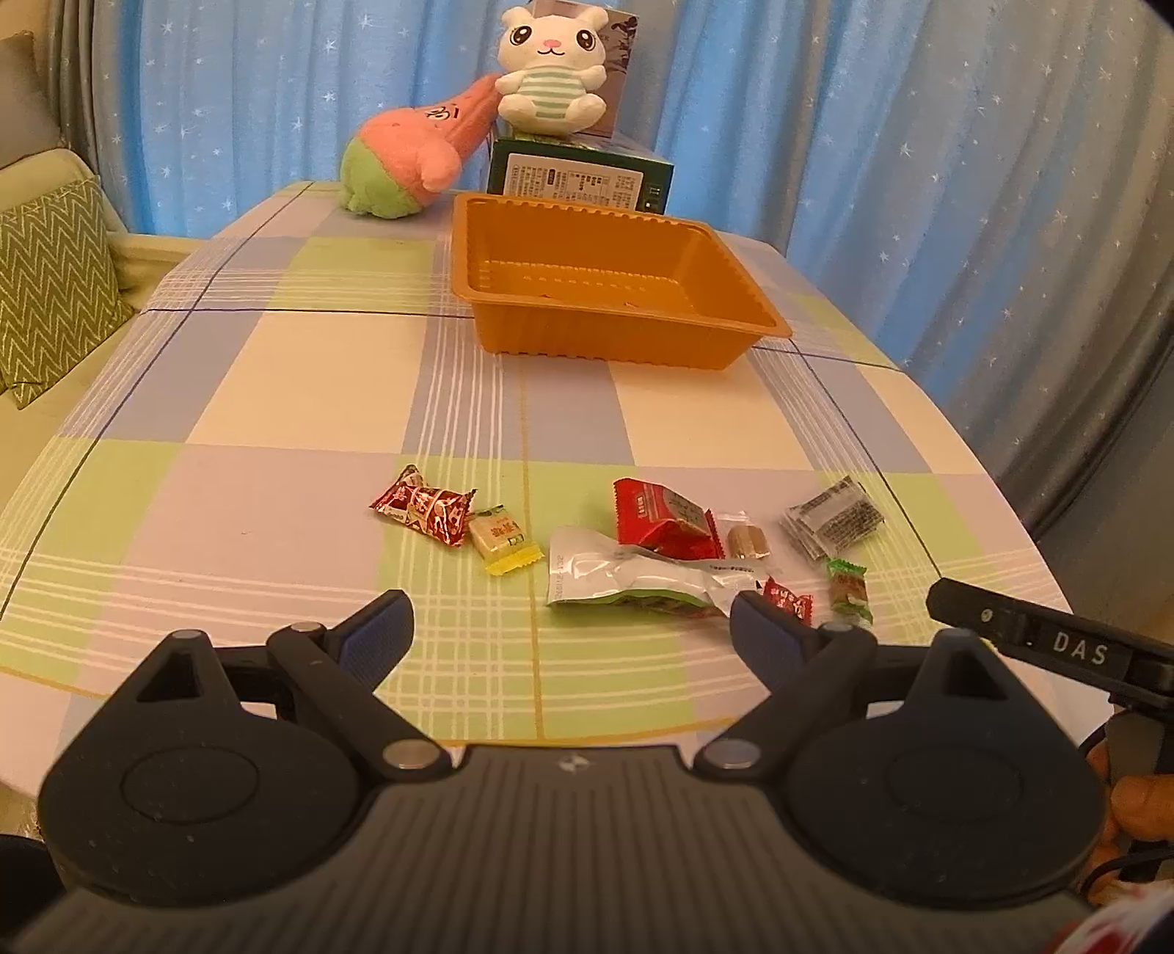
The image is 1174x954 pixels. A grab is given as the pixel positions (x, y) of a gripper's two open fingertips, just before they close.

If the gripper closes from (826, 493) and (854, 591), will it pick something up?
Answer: No

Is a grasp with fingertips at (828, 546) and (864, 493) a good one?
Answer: No

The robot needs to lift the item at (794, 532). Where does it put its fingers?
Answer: [[785, 542], [880, 531]]

